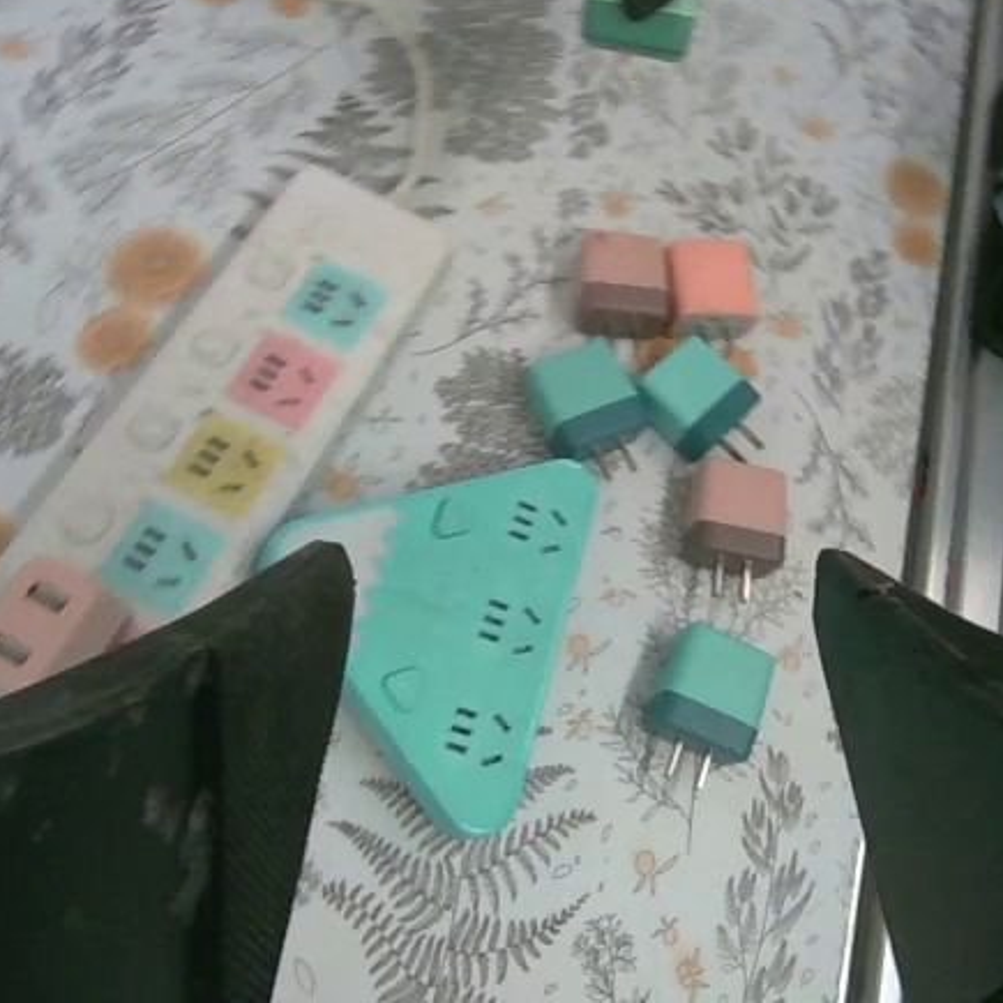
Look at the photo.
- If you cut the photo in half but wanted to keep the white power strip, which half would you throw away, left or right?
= right
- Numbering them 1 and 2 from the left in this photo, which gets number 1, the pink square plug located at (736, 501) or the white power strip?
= the white power strip
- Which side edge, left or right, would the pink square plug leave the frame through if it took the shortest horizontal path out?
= right
